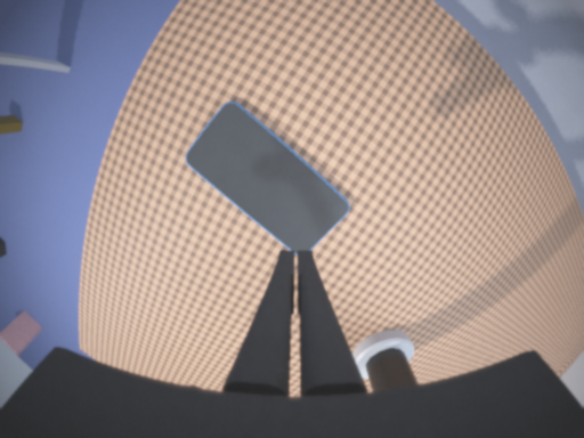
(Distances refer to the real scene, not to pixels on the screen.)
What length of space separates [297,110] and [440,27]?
0.190m

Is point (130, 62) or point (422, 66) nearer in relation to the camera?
point (422, 66)

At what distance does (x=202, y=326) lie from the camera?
11.80 inches

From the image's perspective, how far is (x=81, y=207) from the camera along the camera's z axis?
46.08 inches

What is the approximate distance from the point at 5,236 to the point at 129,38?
82.12 inches

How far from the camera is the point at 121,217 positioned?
251 mm

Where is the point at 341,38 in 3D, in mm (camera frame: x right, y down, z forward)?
(47, -171, 197)

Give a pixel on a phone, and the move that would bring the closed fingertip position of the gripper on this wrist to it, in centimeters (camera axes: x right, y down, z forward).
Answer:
[266, 178], offset (-2.5, -6.0, 11.8)

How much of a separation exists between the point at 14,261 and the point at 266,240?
108.72 inches

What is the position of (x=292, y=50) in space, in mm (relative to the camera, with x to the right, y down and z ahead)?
(1, -156, 201)

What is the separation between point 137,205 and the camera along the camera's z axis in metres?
0.247

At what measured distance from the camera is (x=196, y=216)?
251mm

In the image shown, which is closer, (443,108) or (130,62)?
(443,108)

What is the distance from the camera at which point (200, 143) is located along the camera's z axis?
22.0cm

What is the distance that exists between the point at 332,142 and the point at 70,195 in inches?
65.87

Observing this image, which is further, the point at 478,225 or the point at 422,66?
the point at 478,225

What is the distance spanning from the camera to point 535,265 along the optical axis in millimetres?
284

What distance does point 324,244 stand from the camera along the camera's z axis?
0.863ft
